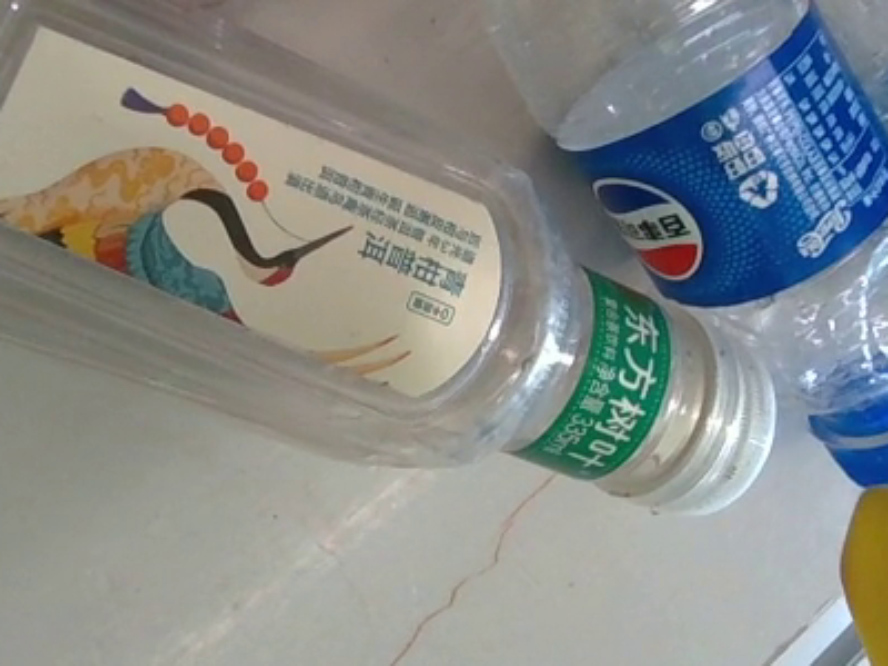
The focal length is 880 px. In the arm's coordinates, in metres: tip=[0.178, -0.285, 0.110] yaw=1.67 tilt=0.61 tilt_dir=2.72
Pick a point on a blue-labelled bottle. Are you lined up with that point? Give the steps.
Blue-labelled bottle: at (749, 172)
Where the gripper would land, going straight down: (314, 457)
Gap right in the image ~ 0.080 m
Gap up in the image ~ 0.046 m
Image right, in the arm's axes = (cos(yaw), sin(yaw)) = (cos(1.67), sin(1.67)) = (-0.099, 0.995)
Image up, in the arm's axes = (-sin(yaw), cos(yaw)) = (-0.995, -0.099)
Move = gap right * image right + gap up * image up = 0.080 * (-0.099, 0.995) + 0.046 * (-0.995, -0.099) = (-0.054, 0.075) m
New position = tip + move = (0.178, -0.285) + (-0.054, 0.075) = (0.124, -0.210) m
Distance to move = sqrt((-0.054)**2 + 0.075**2) = 0.092 m
Lined up (within 0.02 m)? 0.092 >= 0.02, so no
